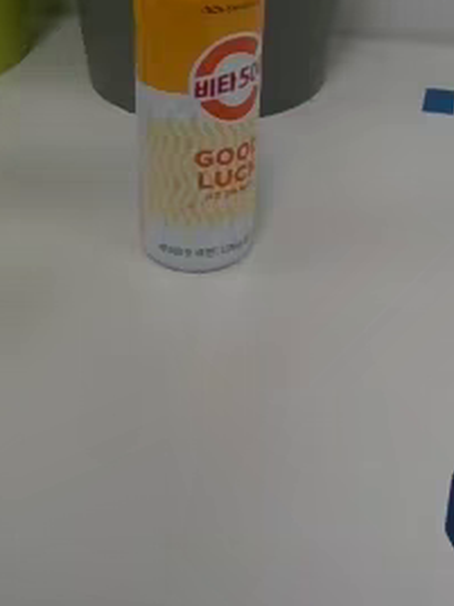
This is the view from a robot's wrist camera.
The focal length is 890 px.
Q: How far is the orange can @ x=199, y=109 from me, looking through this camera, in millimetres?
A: 354 mm
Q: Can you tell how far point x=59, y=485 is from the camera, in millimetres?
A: 302 mm
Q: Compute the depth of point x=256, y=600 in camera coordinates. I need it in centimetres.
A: 27.1 cm
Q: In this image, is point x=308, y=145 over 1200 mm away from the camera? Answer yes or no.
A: no
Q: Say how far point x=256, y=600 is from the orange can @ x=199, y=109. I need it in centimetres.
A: 18.6 cm
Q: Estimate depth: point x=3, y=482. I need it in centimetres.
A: 30.1 cm
